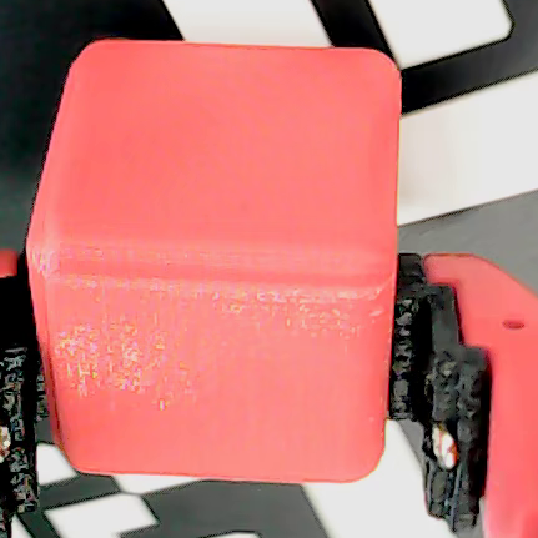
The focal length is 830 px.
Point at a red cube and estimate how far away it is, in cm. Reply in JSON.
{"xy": [211, 242], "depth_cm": 10.8}
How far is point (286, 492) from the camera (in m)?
0.200
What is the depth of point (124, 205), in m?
0.110
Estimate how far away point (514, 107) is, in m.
0.153
